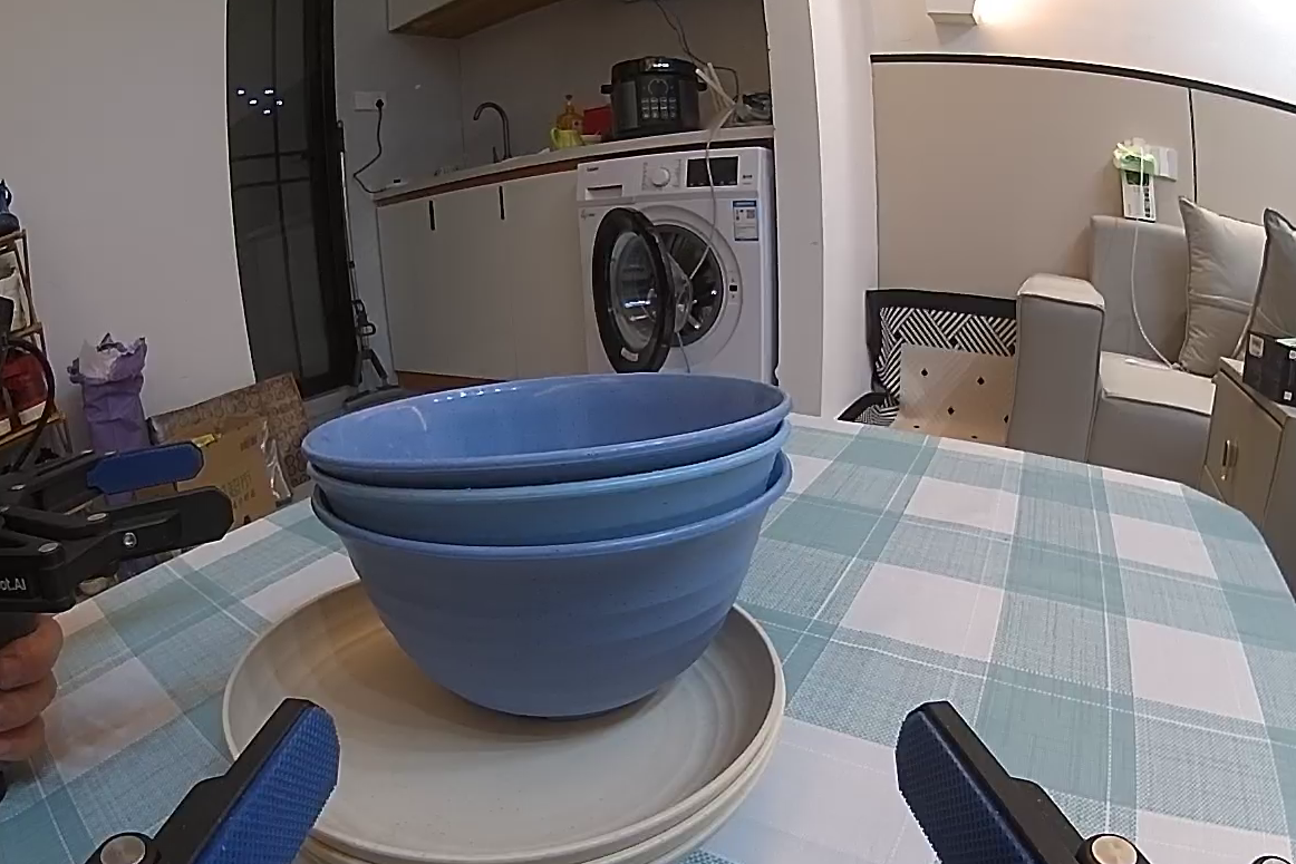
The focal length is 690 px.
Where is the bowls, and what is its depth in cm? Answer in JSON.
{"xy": [551, 526], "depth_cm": 16.1}
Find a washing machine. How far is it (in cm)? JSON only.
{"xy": [682, 271], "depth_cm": 166.0}
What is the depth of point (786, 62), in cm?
140.8
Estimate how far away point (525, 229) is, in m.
2.17
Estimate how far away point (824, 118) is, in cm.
146.6
